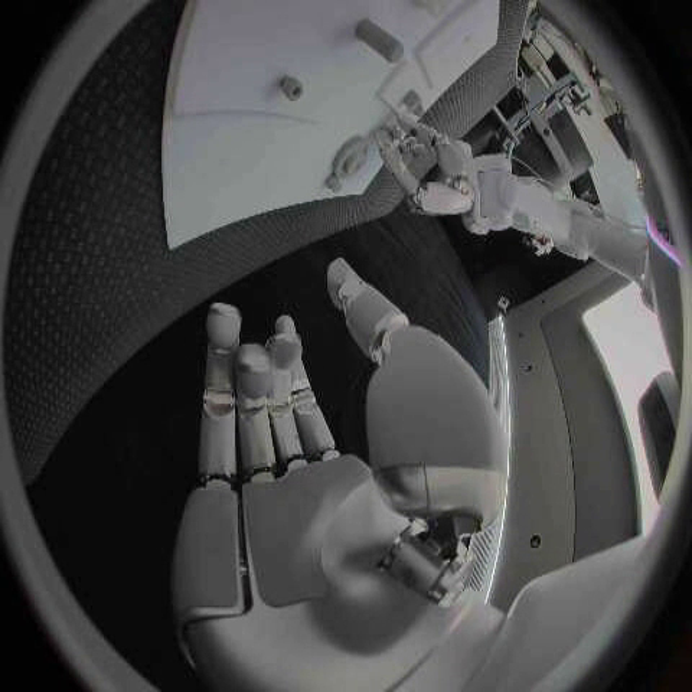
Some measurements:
**Which one is farther, camera-wise: the spot at pixel (327, 182) or the spot at pixel (293, 182)?
a) the spot at pixel (327, 182)
b) the spot at pixel (293, 182)**
a

**For my depth test, please say which of the spot at pixel (423, 264) and the spot at pixel (250, 241) is the farther object.
a) the spot at pixel (250, 241)
b) the spot at pixel (423, 264)**
b

**Tell me which of the spot at pixel (216, 167) and the spot at pixel (316, 196) is more distant from the lens.
a) the spot at pixel (216, 167)
b) the spot at pixel (316, 196)**
b

**what is distance of the spot at pixel (332, 129) to the camera
a) 17.2 centimetres
b) 35.8 centimetres
c) 74.4 centimetres
d) 8.3 centimetres**
a

